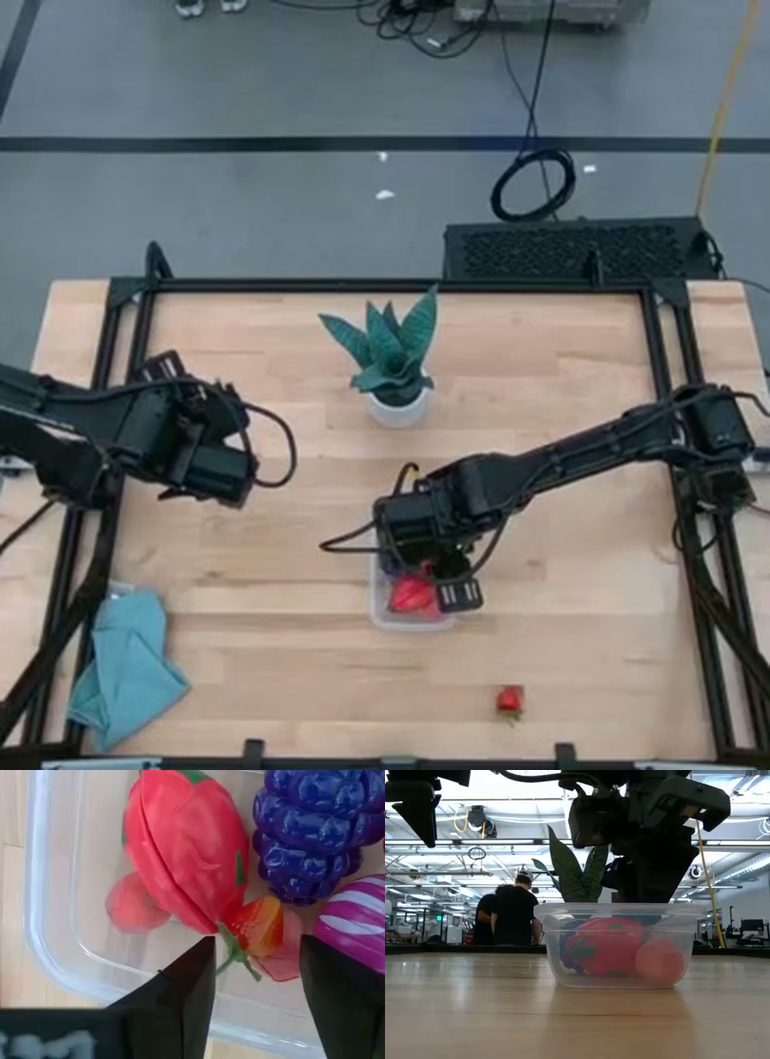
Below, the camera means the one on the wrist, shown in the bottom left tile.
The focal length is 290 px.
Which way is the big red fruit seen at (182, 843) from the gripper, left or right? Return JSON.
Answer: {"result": "left"}
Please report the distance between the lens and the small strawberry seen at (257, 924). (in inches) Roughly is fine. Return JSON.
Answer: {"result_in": 4}
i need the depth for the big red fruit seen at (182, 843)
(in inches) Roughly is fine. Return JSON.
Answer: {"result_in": 4}
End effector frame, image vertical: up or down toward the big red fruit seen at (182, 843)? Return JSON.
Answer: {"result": "up"}
